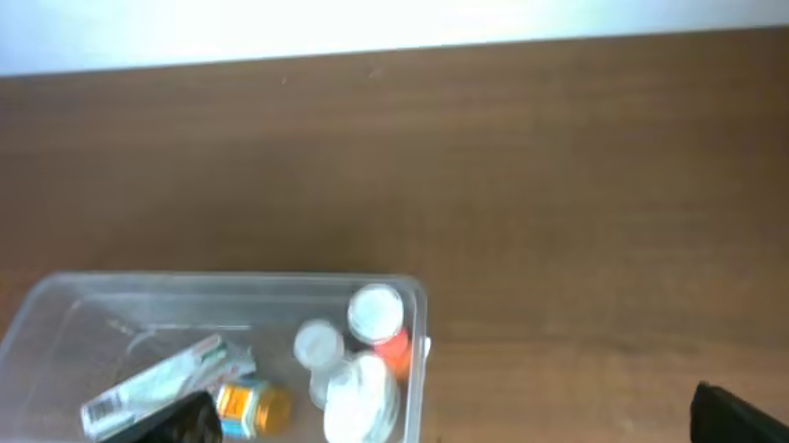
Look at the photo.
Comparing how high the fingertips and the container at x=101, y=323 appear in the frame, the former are lower.
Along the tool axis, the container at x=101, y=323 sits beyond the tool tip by 26.4 cm.
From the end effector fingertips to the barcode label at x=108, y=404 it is 37.6 cm.
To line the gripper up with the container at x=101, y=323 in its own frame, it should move 30.3 cm to the left and 15.5 cm down.
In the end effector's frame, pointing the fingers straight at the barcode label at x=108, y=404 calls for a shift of 26.0 cm to the left and 18.6 cm down.
